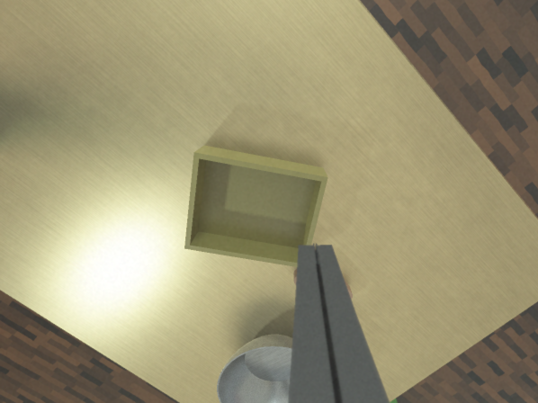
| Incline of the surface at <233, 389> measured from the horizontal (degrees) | 59 |
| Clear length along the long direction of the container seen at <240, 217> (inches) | 4.9 |
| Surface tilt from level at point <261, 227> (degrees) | 0 |
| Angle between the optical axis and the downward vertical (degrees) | 21 |
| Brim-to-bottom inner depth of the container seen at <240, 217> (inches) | 1.3 |
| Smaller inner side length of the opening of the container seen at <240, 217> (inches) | 3.9 |
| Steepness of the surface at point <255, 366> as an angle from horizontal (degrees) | 0 |
